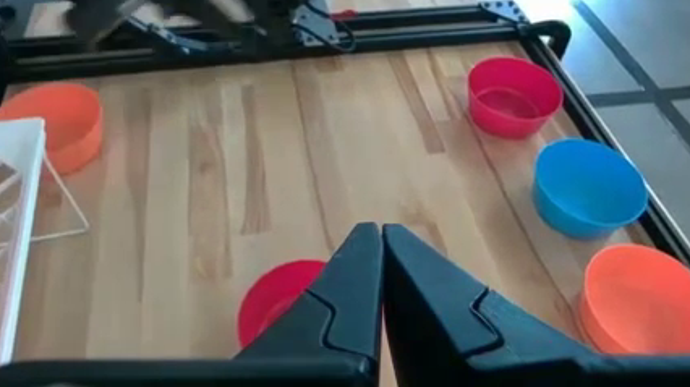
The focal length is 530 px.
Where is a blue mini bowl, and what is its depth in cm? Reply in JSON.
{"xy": [588, 188], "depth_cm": 60.3}
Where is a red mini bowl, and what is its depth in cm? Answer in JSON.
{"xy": [515, 94], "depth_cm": 71.0}
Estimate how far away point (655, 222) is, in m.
0.572
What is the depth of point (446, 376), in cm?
7.0
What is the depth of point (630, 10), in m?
2.543
